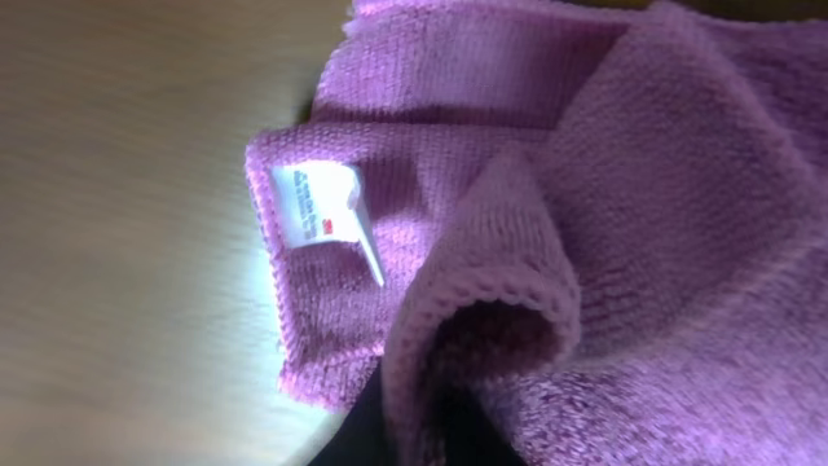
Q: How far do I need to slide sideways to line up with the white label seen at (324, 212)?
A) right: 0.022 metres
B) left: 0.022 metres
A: B
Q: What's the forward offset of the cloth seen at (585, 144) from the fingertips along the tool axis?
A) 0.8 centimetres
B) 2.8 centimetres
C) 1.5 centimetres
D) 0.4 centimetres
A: B
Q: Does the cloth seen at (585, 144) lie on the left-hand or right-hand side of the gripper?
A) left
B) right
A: B
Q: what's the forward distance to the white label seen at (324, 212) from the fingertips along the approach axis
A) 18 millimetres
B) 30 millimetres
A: B
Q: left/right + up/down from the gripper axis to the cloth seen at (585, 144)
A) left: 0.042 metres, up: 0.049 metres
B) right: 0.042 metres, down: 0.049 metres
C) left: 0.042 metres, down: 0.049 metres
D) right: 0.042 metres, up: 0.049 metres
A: D
